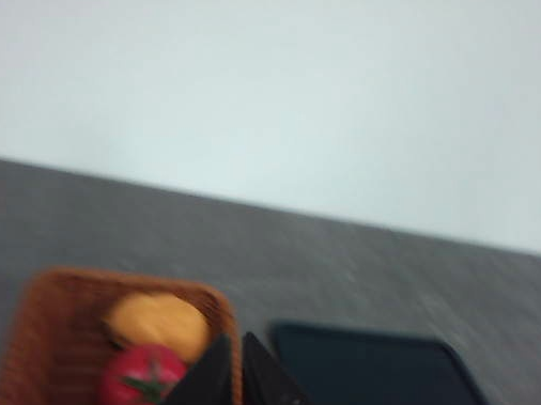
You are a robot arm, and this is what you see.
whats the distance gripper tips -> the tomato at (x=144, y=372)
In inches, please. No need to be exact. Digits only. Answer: 11
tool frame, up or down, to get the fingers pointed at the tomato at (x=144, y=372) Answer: down
